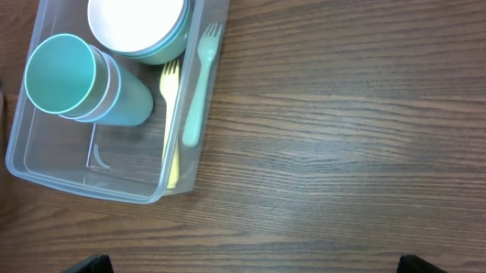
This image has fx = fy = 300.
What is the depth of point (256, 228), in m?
0.342
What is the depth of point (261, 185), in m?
0.346
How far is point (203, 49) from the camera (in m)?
0.296
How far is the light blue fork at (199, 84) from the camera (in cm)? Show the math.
True size ≈ 13.6 cm
Edges: (187, 146), (213, 23)
Size in pixels = √((213 - 187)² + (146 - 23)²) = 126 px
Distance from the camera = focal length · true size / size in pixels = 300 · 13.6 / 126 = 32.4 cm
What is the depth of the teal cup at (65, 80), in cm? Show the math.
True size ≈ 7.5 cm
Edges: (61, 114), (71, 35)
Size in pixels = √((71 - 61)² + (114 - 35)²) = 80 px
Distance from the camera = focal length · true size / size in pixels = 300 · 7.5 / 80 = 28.1 cm
